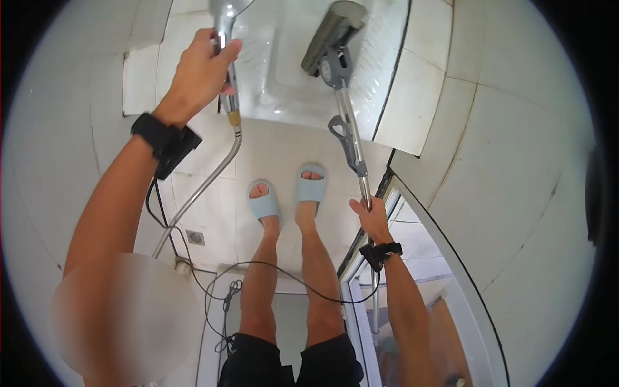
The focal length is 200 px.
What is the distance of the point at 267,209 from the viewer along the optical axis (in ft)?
2.62

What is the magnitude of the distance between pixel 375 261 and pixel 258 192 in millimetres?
479

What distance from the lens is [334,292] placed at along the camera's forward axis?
1.568ft

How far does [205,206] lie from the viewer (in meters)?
0.79

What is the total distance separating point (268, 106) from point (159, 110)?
35.0 centimetres

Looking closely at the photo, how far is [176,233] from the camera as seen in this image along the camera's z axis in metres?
0.86

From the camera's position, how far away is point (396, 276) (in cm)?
33.6

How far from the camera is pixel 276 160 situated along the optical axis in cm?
69.3

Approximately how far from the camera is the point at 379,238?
1.312ft

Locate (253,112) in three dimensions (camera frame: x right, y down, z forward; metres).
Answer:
(-0.117, -0.216, 0.466)

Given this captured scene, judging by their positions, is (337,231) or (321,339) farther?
(337,231)

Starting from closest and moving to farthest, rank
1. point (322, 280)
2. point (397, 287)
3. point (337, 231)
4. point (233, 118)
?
point (233, 118) < point (397, 287) < point (322, 280) < point (337, 231)

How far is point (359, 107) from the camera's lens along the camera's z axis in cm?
49.1

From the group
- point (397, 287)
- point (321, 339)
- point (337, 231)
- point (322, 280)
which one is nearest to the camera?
point (397, 287)

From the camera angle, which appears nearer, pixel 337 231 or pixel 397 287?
pixel 397 287

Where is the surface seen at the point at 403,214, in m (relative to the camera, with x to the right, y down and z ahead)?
(0.492, 0.083, 0.842)

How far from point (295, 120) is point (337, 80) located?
17.5 cm

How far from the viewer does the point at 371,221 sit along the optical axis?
41.3cm

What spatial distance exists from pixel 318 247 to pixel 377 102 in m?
0.47

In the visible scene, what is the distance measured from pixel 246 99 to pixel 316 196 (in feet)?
1.42

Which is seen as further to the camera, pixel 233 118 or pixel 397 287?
pixel 397 287

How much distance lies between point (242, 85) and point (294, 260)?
0.81 metres

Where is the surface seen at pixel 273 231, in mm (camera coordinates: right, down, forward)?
(-94, 130, 719)
